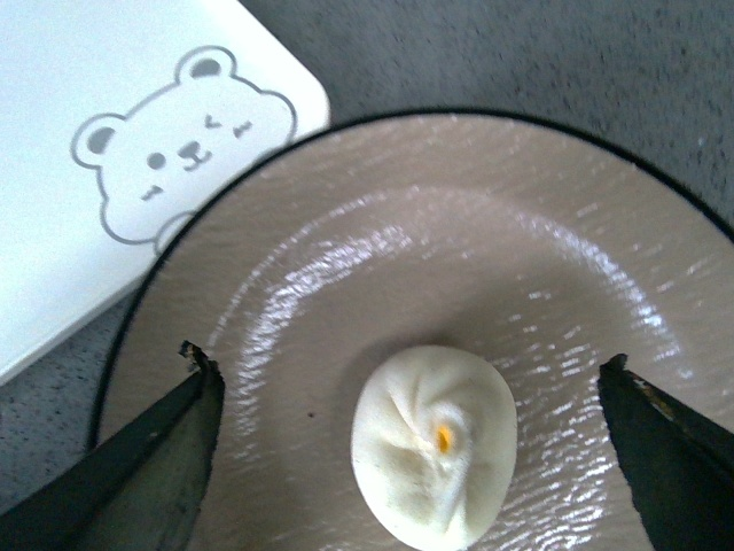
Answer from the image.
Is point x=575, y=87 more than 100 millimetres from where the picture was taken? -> yes
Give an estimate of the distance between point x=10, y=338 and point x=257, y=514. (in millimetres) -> 155
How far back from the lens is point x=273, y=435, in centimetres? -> 16.2
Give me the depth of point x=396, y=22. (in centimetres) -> 26.2
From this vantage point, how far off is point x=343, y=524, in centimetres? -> 15.2
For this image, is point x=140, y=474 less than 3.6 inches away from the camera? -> yes
